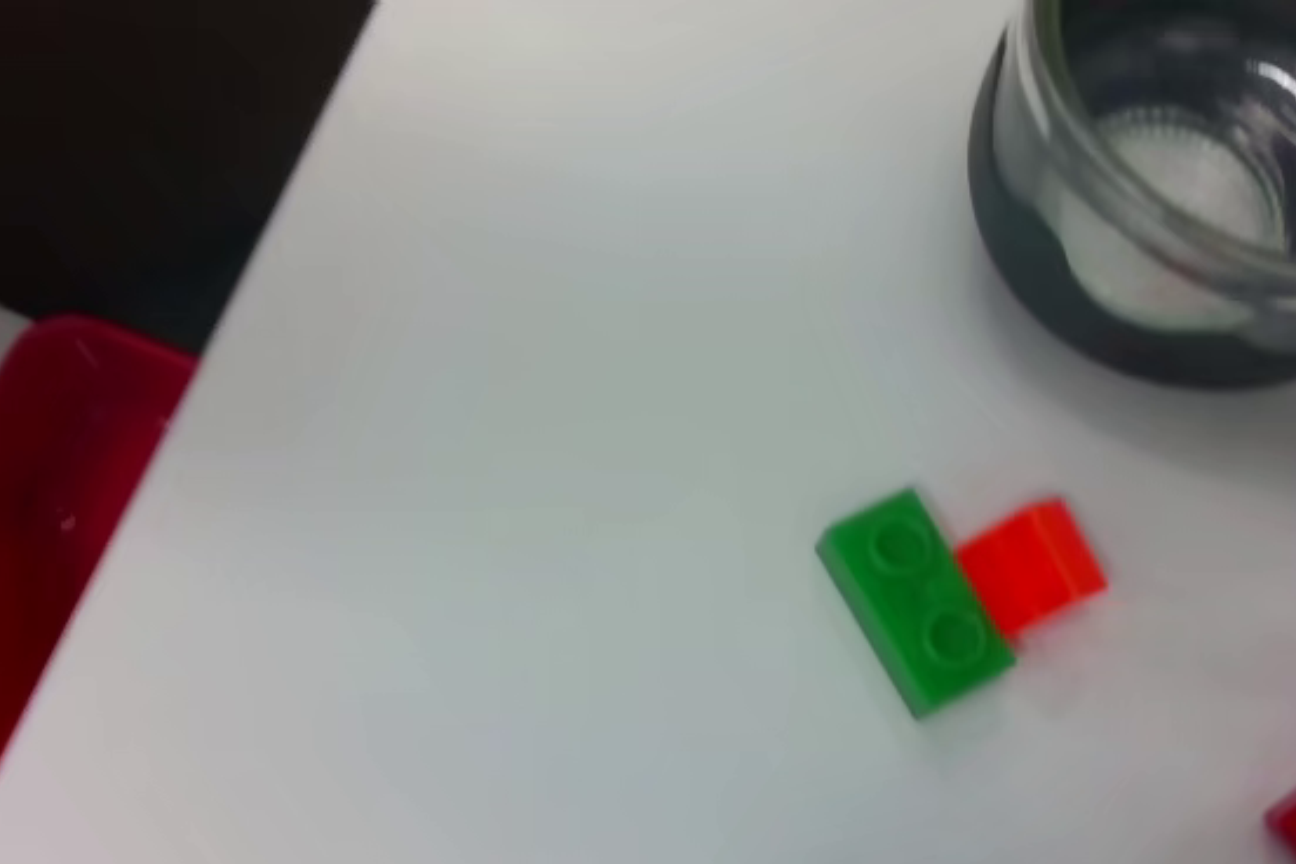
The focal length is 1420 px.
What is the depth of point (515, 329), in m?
0.230
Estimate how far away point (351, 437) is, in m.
0.223
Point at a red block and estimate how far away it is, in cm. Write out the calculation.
Position in the image: (1031, 564)
Edge pixels: (981, 593), (1082, 538)
Size in the image = √((1082 − 981)² + (593 − 538)²) = 115 px
Actual size ≈ 1.7 cm
Distance from the camera = focal length × actual size / size in the image = 1420 × 1.7 / 115 = 21.0 cm
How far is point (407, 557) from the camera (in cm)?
21.8
